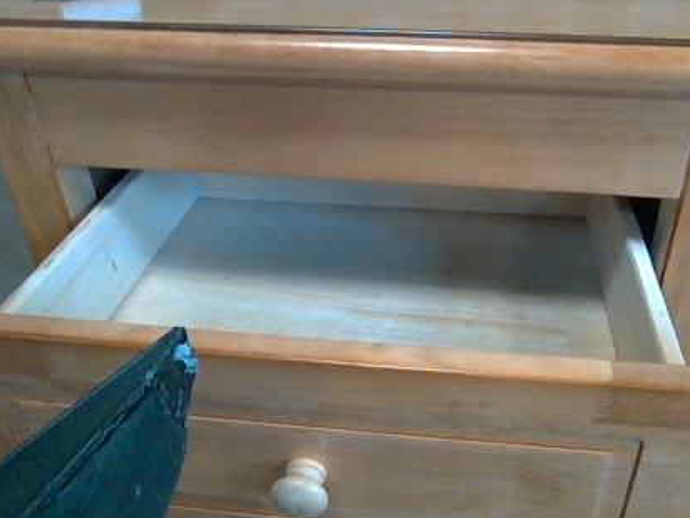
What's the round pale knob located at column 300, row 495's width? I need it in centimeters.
2.3cm

